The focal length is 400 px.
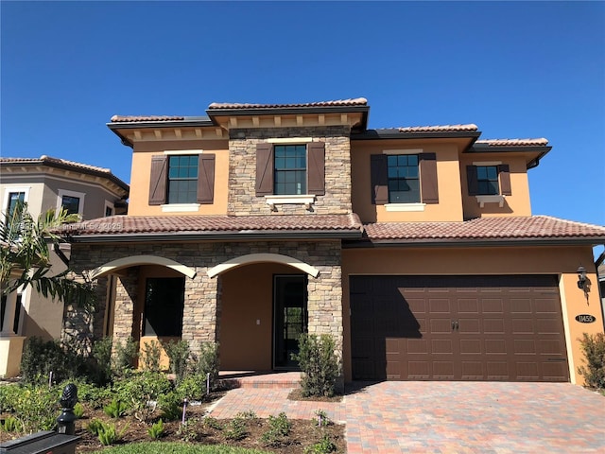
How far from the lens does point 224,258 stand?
419 inches

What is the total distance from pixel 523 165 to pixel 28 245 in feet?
48.7

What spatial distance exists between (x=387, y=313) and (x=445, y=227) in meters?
3.14

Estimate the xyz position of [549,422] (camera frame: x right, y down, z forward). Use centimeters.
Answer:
(453, 358, 736)

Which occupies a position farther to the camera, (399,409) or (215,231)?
(215,231)

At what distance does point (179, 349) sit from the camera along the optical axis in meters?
9.82

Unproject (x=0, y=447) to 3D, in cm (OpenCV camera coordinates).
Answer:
(-268, 196, 356)

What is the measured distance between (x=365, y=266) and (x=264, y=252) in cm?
295

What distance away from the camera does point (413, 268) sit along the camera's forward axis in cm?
1130

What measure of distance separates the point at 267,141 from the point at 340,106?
253 centimetres

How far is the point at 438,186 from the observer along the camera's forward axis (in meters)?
12.8

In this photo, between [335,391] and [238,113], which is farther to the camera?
[238,113]

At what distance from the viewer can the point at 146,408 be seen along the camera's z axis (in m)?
7.23

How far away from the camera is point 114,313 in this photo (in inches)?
520

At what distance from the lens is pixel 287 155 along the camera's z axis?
507 inches

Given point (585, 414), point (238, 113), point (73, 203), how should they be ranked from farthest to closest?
point (73, 203)
point (238, 113)
point (585, 414)

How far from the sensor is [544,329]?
10.8m

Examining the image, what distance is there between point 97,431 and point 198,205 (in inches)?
310

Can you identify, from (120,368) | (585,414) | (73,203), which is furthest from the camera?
(73,203)

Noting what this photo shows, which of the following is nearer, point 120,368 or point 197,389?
point 197,389

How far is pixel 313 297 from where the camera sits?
10.2 metres

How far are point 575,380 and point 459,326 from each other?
121 inches

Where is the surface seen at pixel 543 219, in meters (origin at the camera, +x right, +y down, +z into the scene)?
(7.68, -0.23, 12.81)
